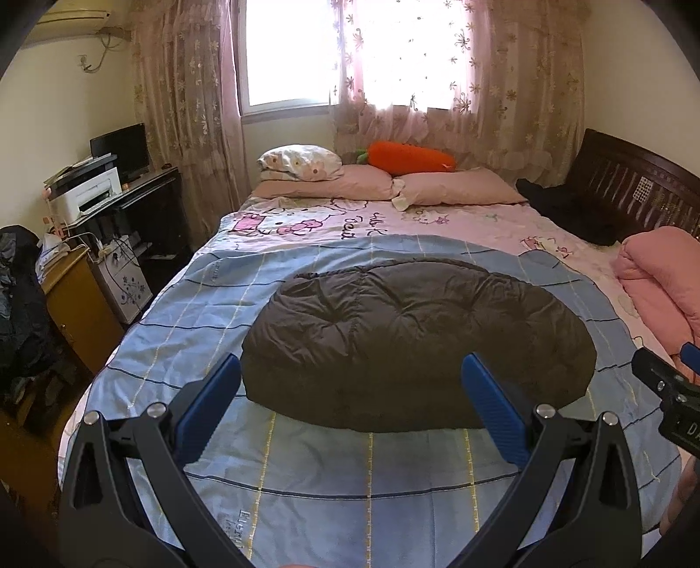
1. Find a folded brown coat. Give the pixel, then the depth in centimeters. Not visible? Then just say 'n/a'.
(x=415, y=332), 37.0 centimeters
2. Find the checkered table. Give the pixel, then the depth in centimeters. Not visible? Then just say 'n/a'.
n/a
